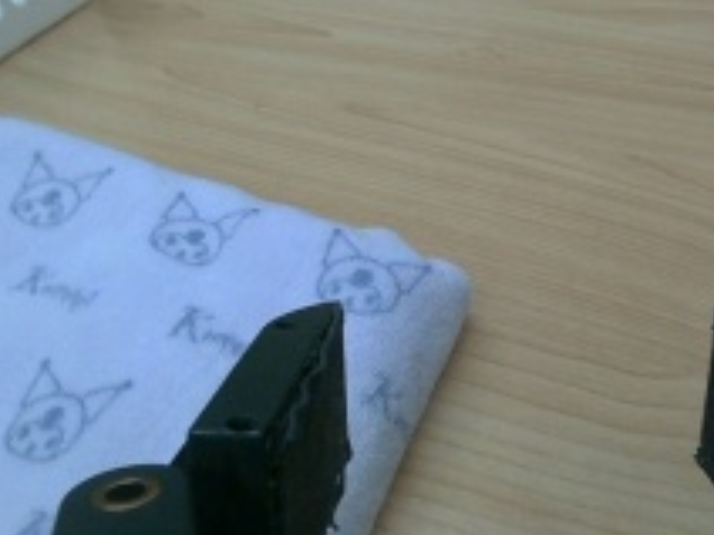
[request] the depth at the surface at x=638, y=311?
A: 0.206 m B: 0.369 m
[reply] A
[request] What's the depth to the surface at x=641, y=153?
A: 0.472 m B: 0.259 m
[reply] B
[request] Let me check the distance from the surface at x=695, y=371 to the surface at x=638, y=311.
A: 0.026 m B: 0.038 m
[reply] A
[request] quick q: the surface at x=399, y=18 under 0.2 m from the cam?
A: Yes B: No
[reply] B
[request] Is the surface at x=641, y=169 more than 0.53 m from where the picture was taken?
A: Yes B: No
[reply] B
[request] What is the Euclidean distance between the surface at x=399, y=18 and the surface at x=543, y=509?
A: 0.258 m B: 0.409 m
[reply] A
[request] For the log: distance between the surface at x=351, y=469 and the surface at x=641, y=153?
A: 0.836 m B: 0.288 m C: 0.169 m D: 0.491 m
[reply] C
